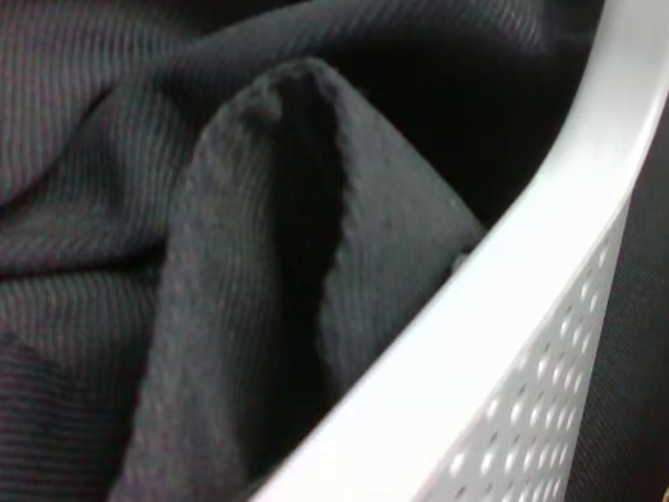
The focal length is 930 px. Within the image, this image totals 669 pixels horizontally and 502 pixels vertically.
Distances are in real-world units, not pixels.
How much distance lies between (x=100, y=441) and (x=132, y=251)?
2.5 centimetres

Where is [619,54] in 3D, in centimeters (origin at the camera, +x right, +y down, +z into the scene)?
(3.1, -2.2, 10.0)

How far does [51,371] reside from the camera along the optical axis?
0.110 metres

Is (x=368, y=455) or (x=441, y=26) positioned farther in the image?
(x=441, y=26)

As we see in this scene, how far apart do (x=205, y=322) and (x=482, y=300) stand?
26mm

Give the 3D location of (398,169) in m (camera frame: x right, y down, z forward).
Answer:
(0.006, -0.008, 0.091)

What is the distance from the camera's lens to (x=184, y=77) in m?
0.119

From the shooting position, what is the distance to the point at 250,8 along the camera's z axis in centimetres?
13.0

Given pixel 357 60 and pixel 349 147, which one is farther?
pixel 357 60

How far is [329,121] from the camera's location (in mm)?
89

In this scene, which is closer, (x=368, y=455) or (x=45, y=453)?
(x=368, y=455)

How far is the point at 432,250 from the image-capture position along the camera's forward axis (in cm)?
9.4

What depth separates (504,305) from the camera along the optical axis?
0.086m

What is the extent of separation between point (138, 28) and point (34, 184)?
2.6 centimetres

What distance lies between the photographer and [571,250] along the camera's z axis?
92 mm

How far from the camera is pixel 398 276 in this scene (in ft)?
0.290

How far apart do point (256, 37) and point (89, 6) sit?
0.095 feet

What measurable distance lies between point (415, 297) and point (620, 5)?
40 mm

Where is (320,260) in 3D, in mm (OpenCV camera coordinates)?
(-1, 1, 98)

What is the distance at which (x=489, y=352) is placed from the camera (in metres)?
0.082

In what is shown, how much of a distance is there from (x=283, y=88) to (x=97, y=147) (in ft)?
0.140
